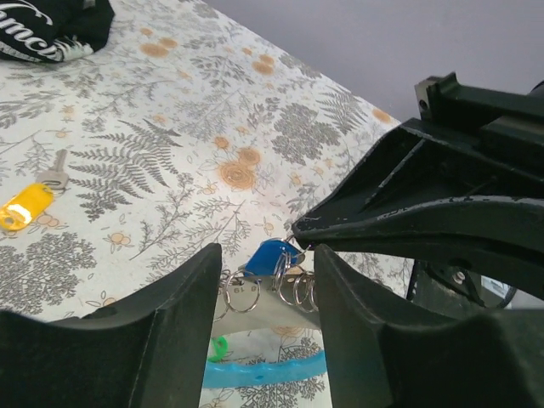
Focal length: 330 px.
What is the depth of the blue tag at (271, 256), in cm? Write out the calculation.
True span ≈ 1.5 cm
Opposite edges: (265, 241), (275, 266)
Span in pixels = √((275 − 265)² + (266 − 241)²) = 27 px
Depth = focal length × true span / span in pixels = 330 × 1.5 / 27 = 18.3 cm
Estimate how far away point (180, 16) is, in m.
0.595
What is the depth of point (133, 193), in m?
0.322
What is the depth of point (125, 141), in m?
0.361
